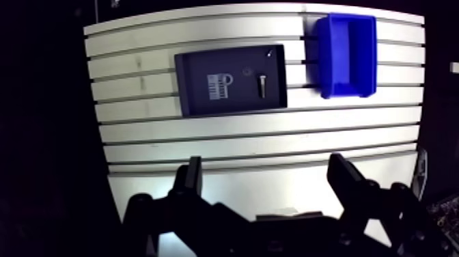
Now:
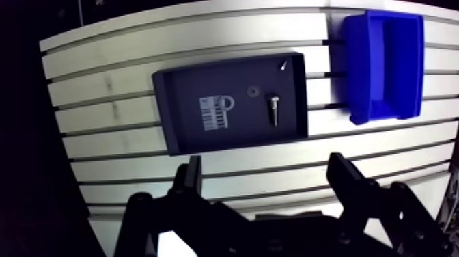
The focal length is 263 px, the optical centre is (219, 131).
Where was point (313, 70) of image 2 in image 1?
[292, 58]
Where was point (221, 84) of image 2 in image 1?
[223, 65]
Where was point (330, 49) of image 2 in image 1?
[305, 43]
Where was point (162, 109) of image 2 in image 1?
[180, 83]
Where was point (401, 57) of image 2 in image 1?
[362, 49]
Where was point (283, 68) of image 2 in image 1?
[269, 55]
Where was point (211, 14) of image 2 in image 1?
[218, 15]
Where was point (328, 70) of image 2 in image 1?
[304, 59]
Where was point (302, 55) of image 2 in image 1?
[282, 45]
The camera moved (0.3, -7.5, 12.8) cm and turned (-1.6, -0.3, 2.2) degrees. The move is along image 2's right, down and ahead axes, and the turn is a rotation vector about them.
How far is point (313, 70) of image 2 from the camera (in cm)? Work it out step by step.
In image 1: (292, 58)
Lens distortion: too large to triangulate
Depth by eye ≈ 36.6 cm
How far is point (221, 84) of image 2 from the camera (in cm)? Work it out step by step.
In image 1: (223, 65)
Lens distortion: small
Without the rotation = (223, 65) rotated by (1.6, 0.3, -2.2) degrees = (222, 57)
Shift in y = 57 - 84 = -27 px
Pixels from centre = 57 - 131 = -74 px
Depth = (focal length · move down - pixels from centre · move ahead) / shift = (263 · (-7.5) - (-74) · 12.8) / (-27) = (-1972.5 - (-947.2)) / (-27) = -1025.3 / (-27) = 38.0 cm
